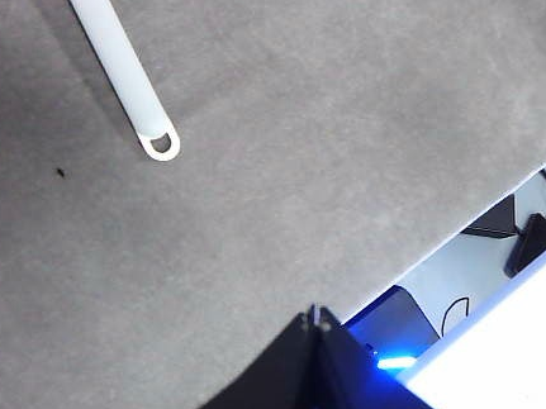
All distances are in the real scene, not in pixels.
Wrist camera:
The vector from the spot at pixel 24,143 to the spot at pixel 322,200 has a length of 163 millimeters.
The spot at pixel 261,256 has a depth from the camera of 325 millimeters.
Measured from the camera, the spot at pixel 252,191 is 332 millimeters away.
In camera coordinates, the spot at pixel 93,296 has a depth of 299 millimeters.
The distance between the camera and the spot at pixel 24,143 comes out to 308 millimeters.
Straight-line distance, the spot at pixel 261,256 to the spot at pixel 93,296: 90 millimeters.
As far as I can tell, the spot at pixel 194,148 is 329 millimeters from the camera.
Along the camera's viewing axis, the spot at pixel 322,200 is 342 millimeters out.
